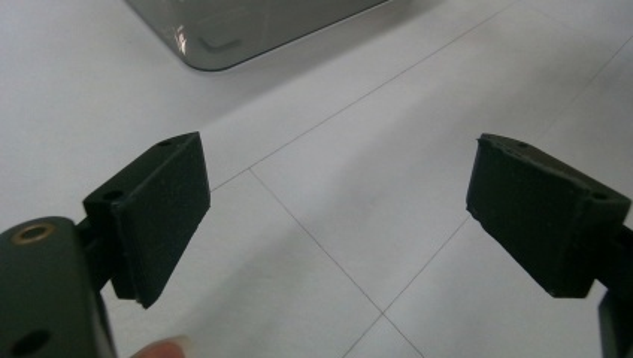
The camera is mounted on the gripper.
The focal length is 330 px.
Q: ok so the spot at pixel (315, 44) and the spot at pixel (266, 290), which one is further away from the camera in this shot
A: spot at pixel (315, 44)
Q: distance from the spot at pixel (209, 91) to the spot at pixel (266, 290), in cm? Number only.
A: 12.0
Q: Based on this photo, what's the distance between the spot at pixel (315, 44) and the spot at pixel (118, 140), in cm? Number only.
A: 14.0
